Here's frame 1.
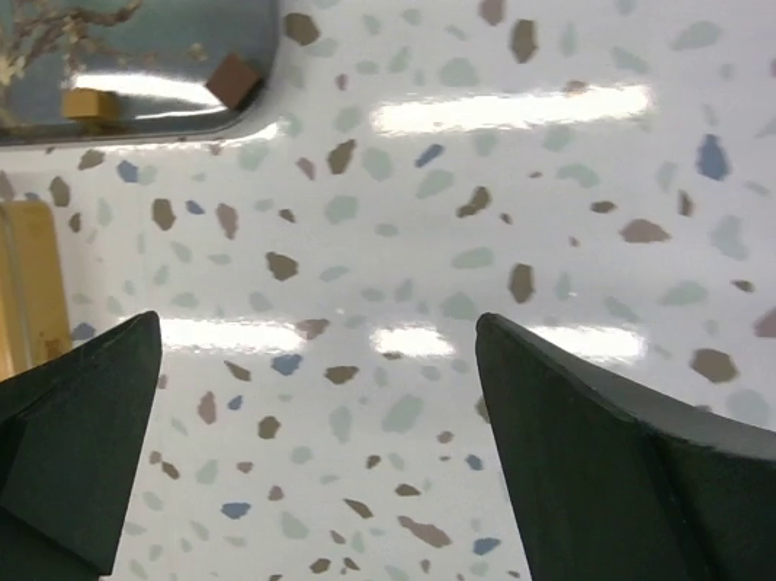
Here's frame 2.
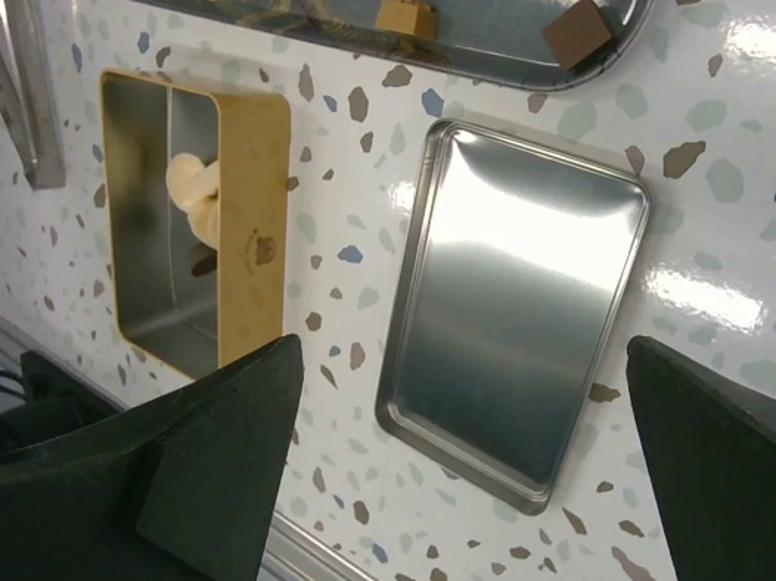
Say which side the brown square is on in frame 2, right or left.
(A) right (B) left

(A) right

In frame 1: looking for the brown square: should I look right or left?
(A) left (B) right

(A) left

